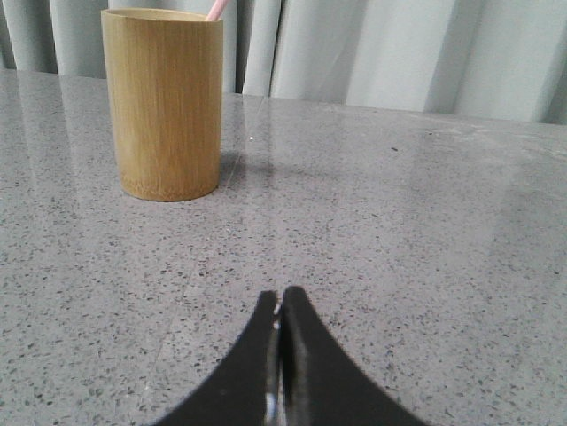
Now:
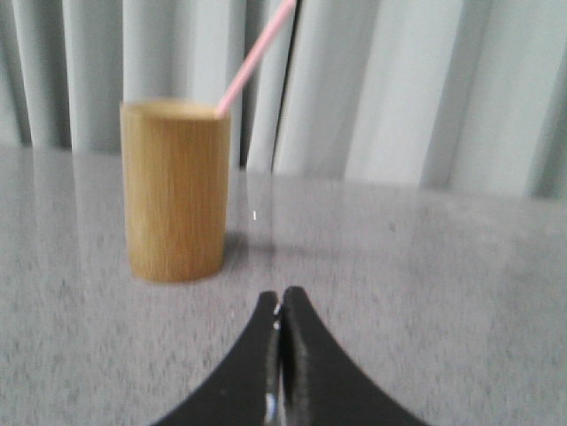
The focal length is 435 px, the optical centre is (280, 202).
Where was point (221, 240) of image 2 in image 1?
[216, 158]
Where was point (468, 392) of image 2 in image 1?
[468, 301]
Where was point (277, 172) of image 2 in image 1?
[275, 95]
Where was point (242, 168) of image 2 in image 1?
[238, 92]
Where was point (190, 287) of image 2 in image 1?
[185, 202]
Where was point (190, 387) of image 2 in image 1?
[187, 295]
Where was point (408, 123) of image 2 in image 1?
[415, 41]
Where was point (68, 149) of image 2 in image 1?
[54, 73]
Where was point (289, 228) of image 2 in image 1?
[287, 149]
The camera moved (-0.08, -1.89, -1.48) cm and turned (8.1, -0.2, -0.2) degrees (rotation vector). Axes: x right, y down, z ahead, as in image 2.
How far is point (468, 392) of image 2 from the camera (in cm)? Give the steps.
Match in image 1: (468, 301)
Lens distortion: small
With the camera's turn undone = (468, 301) rotated by (-8.1, 0.2, 0.2) degrees = (478, 369)
Parallax in y = 369 - 392 = -23 px
Pixels from centre = 369 - 202 = 167 px
Depth = (focal length * move down - pixels from centre * move ahead) / parallax = (435 * (-1.89) - 167 * (-1.48)) / (-23) = (-822.15 - (-247.16)) / (-23) = -574.99 / (-23) = 25.0 cm
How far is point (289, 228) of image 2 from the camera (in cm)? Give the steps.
Match in image 1: (287, 149)
Lens distortion: small
With the camera's turn undone = (287, 149) rotated by (-8.1, 0.2, 0.2) degrees = (289, 211)
Parallax in y = 211 - 228 = -17 px
Pixels from centre = 211 - 202 = 9 px
Depth = (focal length * move down - pixels from centre * move ahead) / parallax = (435 * (-1.89) - 9 * (-1.48)) / (-17) = (-822.15 - (-13.32)) / (-17) = -808.83 / (-17) = 47.6 cm
